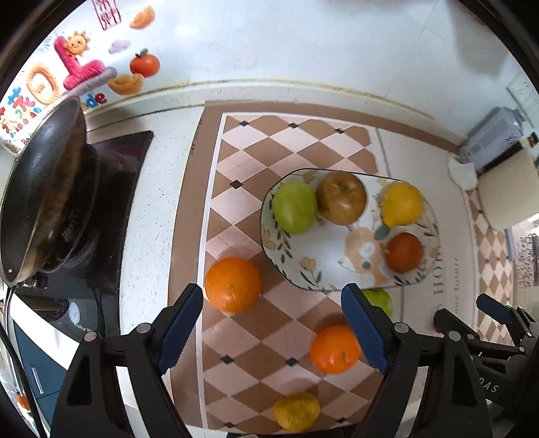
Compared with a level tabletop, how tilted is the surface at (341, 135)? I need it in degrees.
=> 0
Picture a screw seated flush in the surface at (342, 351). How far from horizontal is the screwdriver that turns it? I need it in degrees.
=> 82
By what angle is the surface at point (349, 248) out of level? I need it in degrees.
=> 1
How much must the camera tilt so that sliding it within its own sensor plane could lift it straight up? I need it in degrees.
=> 73
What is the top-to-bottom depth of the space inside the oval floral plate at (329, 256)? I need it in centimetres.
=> 2
